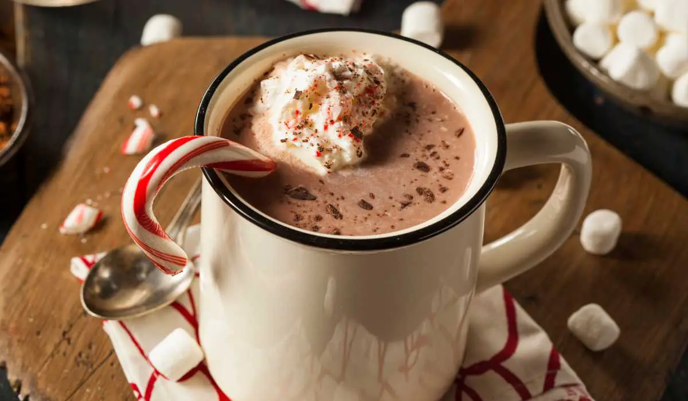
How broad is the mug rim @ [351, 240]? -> 78 millimeters
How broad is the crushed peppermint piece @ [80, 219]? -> 9 millimeters
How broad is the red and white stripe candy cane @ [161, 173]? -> 35 millimeters
